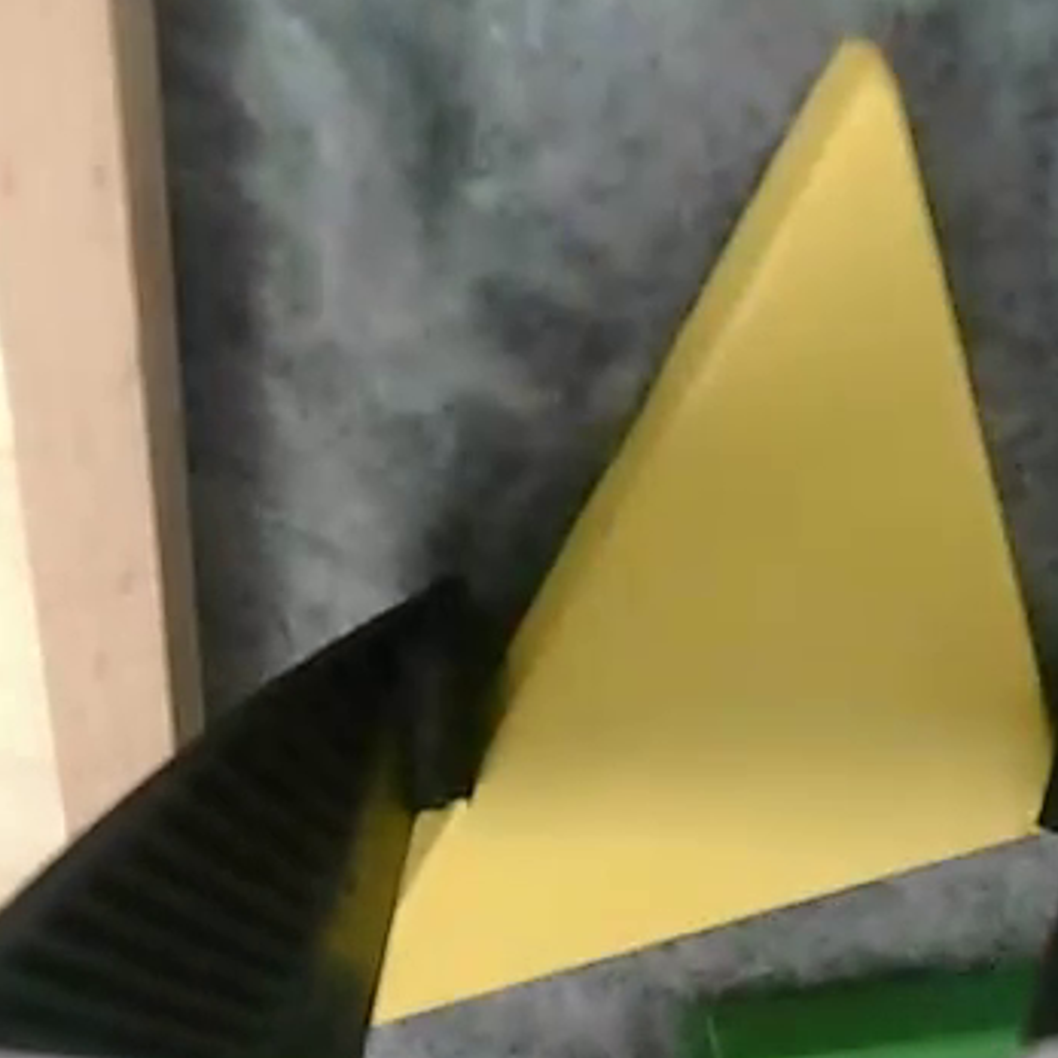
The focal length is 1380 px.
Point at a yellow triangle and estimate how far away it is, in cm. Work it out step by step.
Pixel: (772, 687)
Edges: (587, 512), (1048, 762)
Size in pixels = √((1048 - 587)² + (762 - 512)²) = 524 px
Physical size ≈ 4.4 cm
Depth = focal length × physical size / size in pixels = 1380 × 4.4 / 524 = 11.6 cm
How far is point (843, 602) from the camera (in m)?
0.11
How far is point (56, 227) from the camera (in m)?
0.09
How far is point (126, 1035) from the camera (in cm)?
7.8
